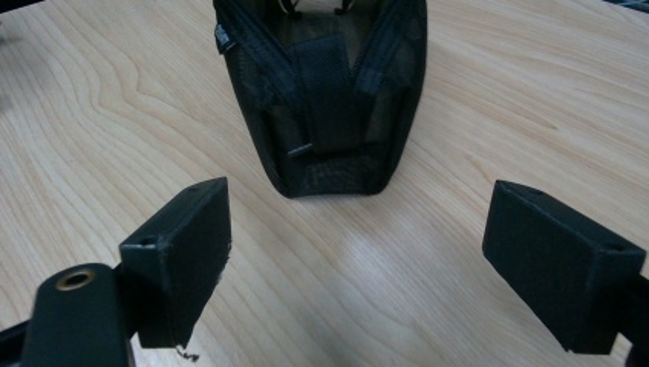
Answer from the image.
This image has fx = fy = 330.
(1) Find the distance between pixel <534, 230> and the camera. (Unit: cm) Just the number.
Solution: 7.9
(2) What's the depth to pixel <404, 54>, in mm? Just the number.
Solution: 136
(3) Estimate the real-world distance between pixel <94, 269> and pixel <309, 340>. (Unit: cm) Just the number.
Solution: 8.8
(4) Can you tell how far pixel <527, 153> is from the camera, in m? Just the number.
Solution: 0.186
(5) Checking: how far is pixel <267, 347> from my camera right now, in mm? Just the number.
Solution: 127
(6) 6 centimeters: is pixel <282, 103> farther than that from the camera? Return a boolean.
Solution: true
